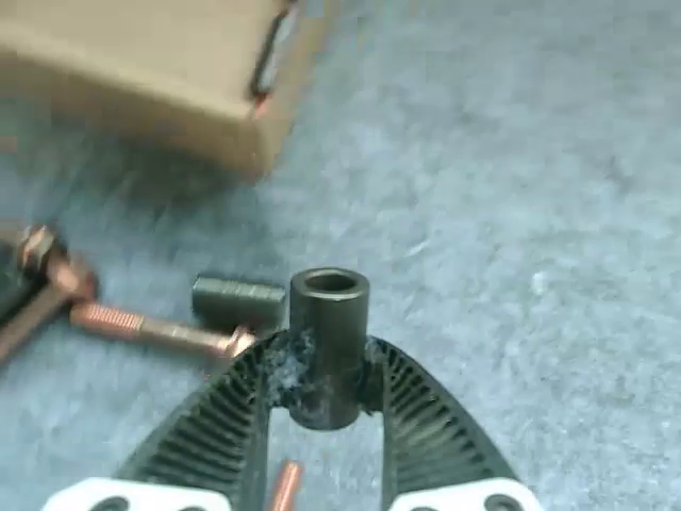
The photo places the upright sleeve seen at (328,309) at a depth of 10.3 centimeters.
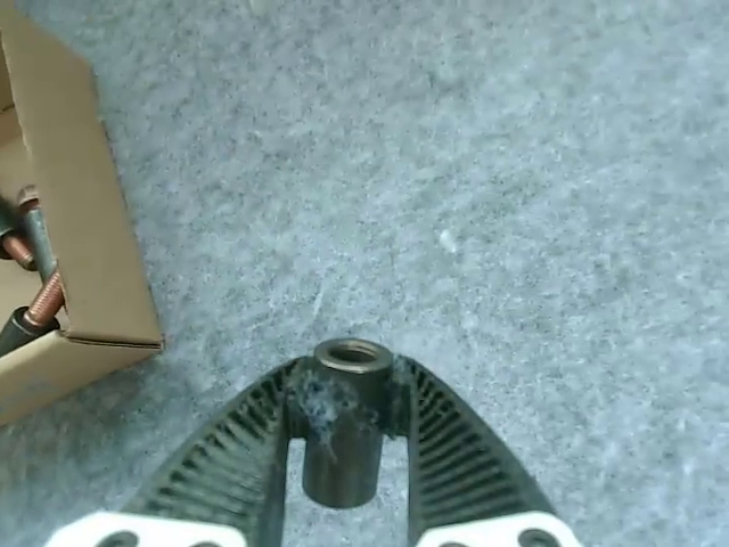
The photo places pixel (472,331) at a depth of 18.1 centimeters.
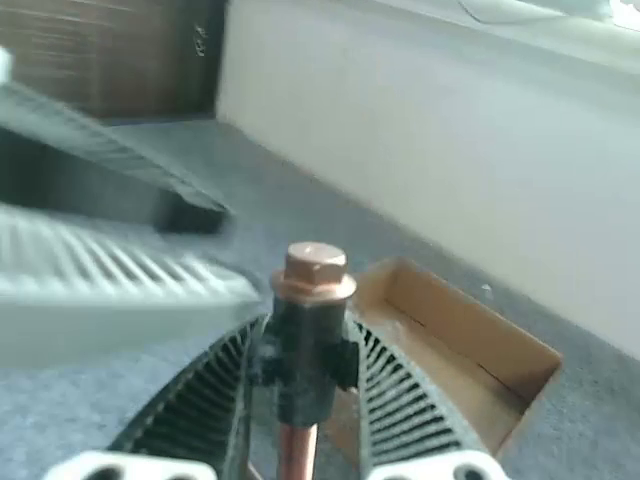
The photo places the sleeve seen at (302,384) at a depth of 11.2 centimeters.
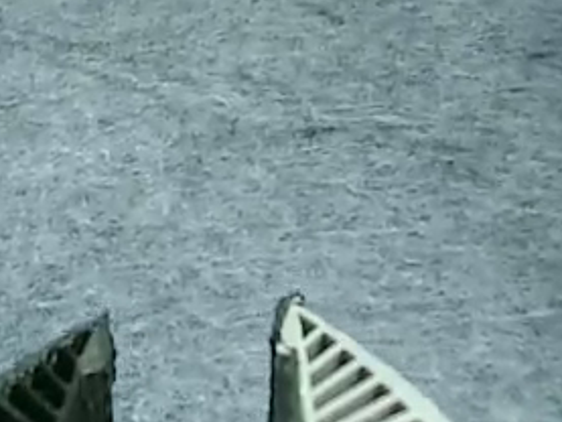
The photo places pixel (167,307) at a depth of 20.1 centimeters.
